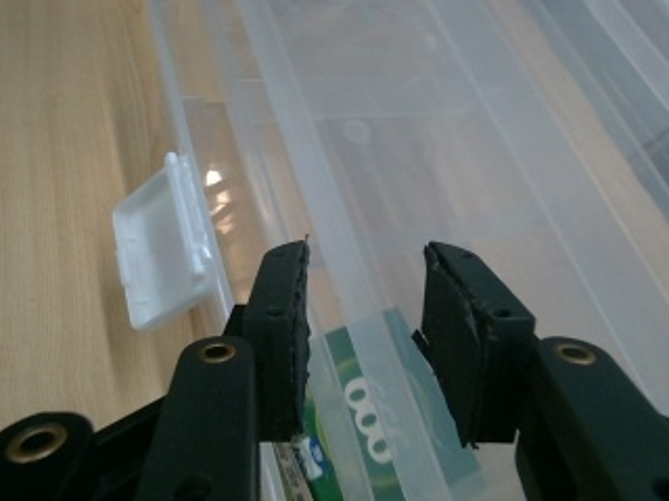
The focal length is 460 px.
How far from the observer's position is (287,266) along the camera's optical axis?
0.093 meters

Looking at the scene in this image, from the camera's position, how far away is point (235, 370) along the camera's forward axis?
0.207ft

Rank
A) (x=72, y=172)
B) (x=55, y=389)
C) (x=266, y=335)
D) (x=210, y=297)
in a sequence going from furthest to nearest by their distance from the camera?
(x=72, y=172)
(x=55, y=389)
(x=210, y=297)
(x=266, y=335)

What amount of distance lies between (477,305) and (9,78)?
364 mm

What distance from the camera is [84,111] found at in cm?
31.5

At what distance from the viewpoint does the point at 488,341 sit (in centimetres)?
7.2

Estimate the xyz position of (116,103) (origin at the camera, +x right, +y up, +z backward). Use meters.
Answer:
(-0.159, 0.107, -0.327)

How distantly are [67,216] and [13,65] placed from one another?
0.432 feet

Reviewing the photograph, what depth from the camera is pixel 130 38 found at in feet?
1.185

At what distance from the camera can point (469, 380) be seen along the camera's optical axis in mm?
75

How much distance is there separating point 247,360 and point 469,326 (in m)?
0.037

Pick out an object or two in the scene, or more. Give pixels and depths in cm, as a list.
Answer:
- latch [164,245]: 20.5 cm

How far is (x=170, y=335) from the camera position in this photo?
265mm

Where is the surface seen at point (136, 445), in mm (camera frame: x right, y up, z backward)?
(-27, -27, -62)

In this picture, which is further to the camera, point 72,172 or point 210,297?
point 72,172

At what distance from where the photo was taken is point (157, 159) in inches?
12.50

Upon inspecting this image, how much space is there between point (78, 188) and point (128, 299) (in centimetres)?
11.9
